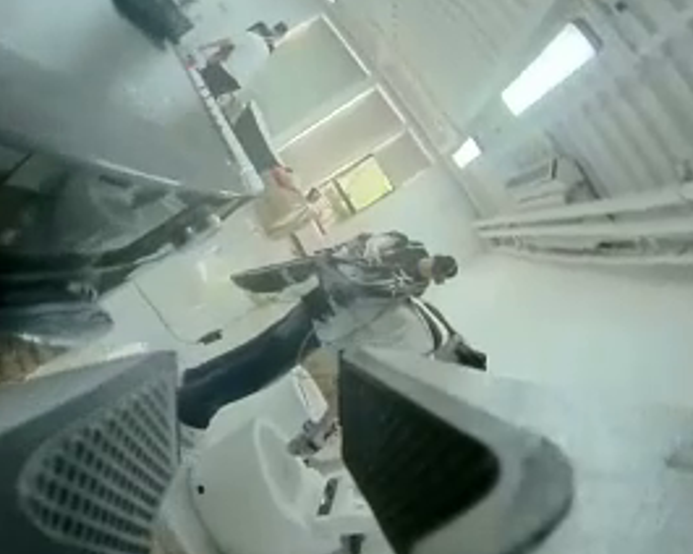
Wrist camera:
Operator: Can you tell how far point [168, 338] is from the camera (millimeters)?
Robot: Its depth is about 2026mm.
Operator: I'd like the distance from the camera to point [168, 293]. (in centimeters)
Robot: Point [168, 293] sits about 220.1cm away.
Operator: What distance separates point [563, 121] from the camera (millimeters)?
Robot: The camera is 2643mm from point [563, 121].
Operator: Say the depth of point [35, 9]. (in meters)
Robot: The depth is 0.162m.
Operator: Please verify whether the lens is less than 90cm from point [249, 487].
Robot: nope
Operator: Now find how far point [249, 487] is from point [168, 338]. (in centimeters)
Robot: It's about 89.5cm.
